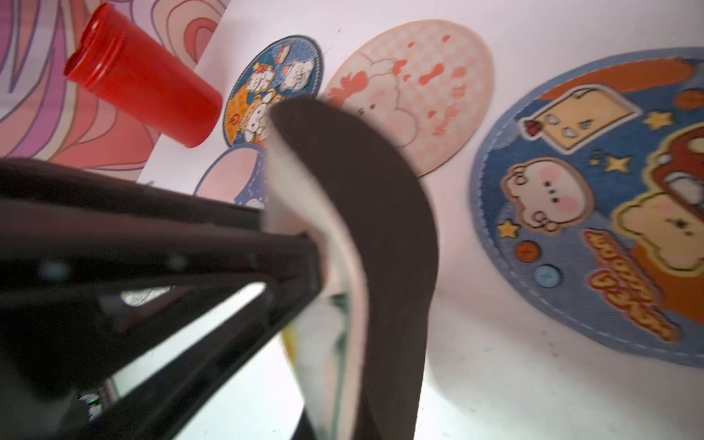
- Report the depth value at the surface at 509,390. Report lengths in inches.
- 6.0in
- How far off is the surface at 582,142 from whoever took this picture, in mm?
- 171mm
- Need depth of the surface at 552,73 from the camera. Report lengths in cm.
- 19.4cm
